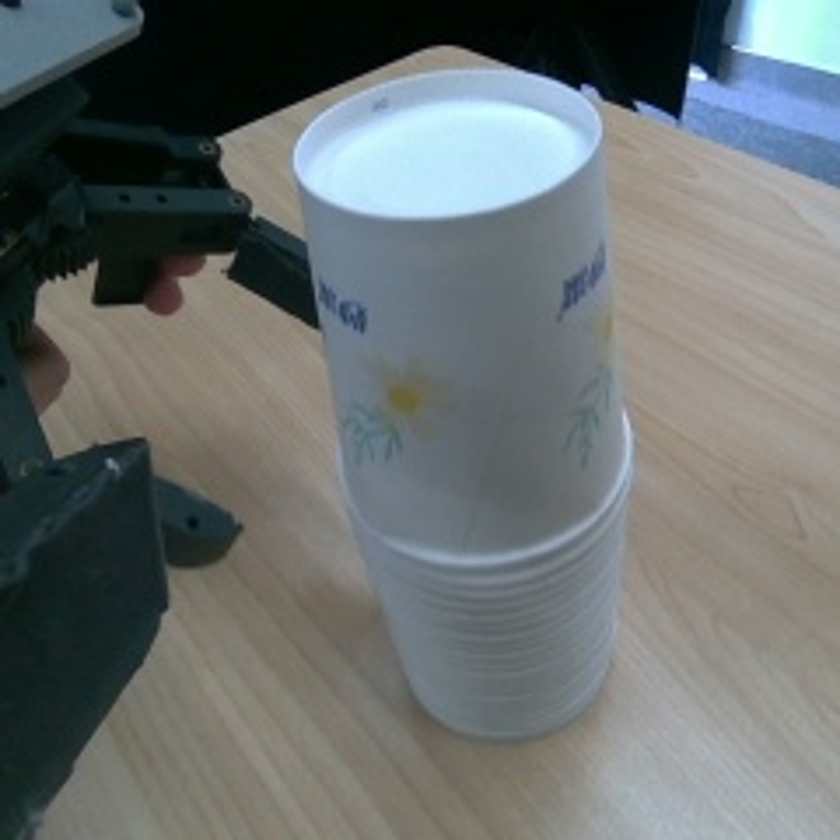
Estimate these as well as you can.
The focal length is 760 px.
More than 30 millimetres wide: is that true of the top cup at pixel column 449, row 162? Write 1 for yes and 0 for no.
1
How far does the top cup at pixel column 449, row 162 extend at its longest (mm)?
94
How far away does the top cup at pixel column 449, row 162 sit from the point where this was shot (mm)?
128
